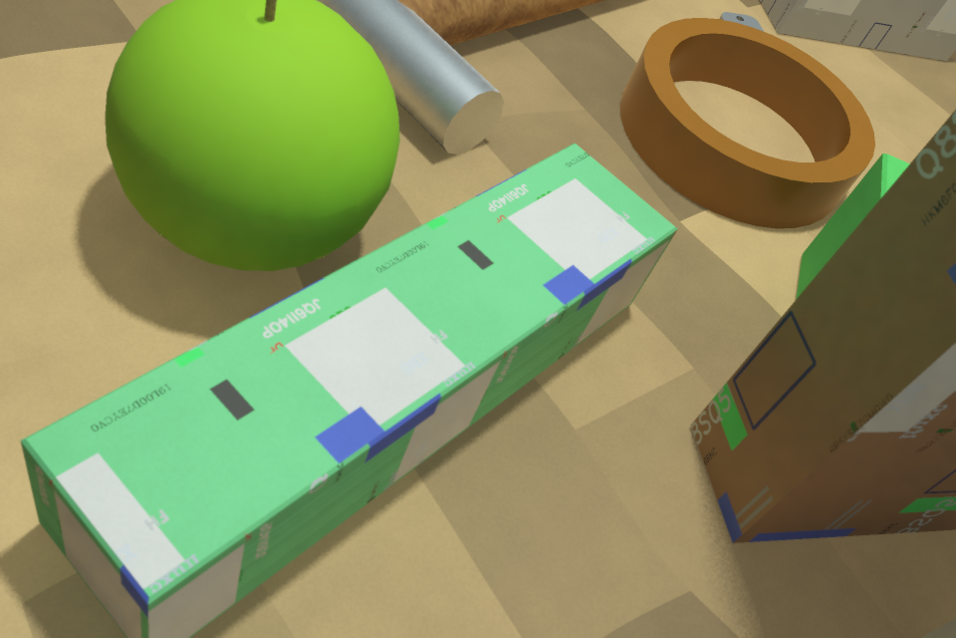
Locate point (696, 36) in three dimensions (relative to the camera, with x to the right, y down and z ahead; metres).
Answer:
(0.088, -0.114, 0.367)

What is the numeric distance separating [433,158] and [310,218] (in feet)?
0.318

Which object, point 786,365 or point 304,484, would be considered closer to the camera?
point 304,484

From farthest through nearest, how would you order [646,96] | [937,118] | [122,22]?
1. [937,118]
2. [646,96]
3. [122,22]

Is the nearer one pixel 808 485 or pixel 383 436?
pixel 383 436

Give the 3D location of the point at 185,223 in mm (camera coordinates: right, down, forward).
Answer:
(-72, -24, 224)

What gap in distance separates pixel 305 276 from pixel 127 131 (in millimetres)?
67

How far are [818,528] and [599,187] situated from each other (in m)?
0.114

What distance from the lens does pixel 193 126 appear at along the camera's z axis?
210 millimetres

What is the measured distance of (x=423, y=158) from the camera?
12.31 inches

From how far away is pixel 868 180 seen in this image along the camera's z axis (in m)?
0.298

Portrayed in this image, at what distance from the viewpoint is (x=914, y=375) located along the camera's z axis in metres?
0.188

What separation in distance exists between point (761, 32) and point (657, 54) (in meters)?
0.063

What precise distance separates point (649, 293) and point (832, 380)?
9.6 cm

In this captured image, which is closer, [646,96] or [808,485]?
[808,485]

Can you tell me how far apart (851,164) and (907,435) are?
0.158m

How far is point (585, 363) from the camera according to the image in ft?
0.900

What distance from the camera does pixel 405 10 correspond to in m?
0.318

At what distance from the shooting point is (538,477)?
0.804 feet

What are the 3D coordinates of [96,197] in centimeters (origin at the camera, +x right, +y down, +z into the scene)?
(-11.1, -3.5, 26.4)

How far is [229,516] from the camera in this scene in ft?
0.577

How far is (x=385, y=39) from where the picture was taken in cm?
31.2

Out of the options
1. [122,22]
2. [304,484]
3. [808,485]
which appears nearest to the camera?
[304,484]
